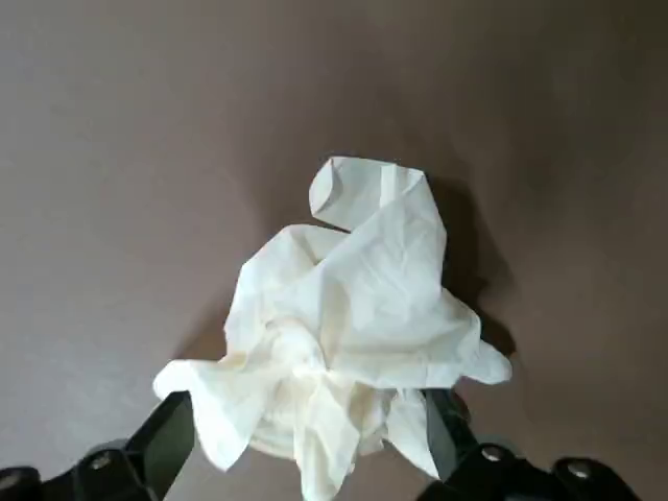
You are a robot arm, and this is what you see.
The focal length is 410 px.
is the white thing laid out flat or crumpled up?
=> crumpled up
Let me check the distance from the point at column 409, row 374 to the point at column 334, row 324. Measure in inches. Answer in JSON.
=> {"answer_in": 1.4}
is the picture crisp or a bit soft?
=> a bit soft
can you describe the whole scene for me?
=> a crumpled, off-white piece of thin, flexible material sits on a plain brownish surface. two black gripper fingers reach in from the bottom corners, and the material casts a dark shadow behind it.
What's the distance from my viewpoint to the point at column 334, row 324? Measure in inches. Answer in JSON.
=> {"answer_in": 5.9}
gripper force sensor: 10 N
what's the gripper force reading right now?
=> the gripper force sensor reads 10 N.
